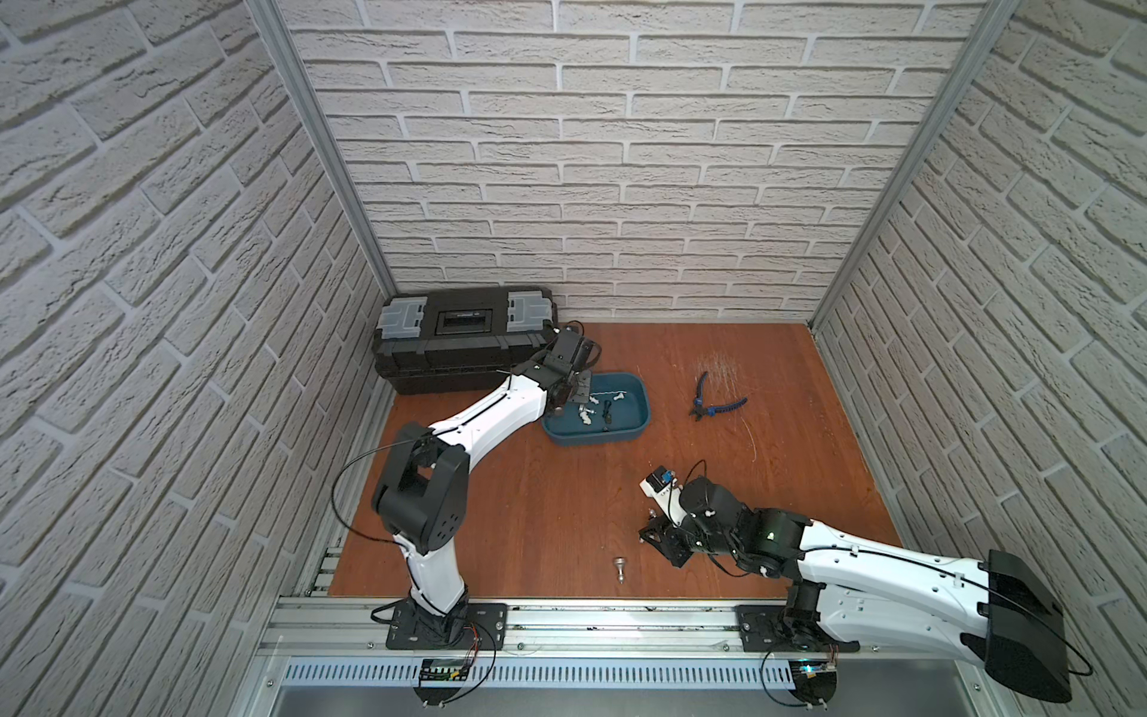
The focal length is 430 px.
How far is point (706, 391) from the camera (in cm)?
108.2
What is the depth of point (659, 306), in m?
1.238
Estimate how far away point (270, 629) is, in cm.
76.1
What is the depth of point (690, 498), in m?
0.624
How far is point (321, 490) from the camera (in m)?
0.899
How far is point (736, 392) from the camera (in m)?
1.079
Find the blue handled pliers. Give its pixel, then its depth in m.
(699, 410), 1.032 m
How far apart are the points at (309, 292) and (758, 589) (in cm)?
102.9
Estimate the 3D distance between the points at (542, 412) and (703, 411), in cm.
51.1
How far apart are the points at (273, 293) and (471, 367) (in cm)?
38.6
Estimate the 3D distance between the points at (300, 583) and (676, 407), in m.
0.862
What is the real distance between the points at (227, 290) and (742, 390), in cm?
104.1
